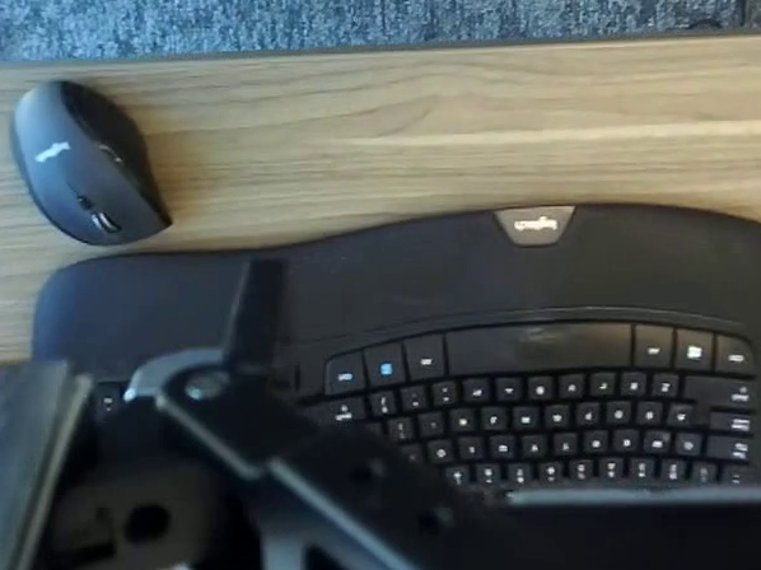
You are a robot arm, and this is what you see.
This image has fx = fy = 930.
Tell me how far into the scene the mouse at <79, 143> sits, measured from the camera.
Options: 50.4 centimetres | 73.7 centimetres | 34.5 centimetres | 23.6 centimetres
50.4 centimetres
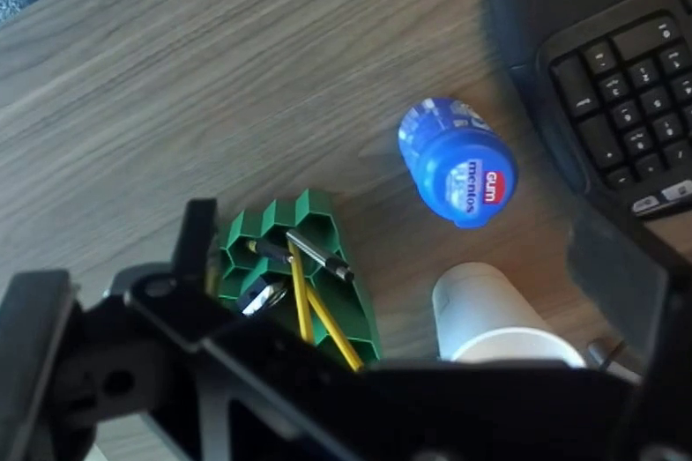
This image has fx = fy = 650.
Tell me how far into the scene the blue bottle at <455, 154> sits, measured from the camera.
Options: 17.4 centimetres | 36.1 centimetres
36.1 centimetres
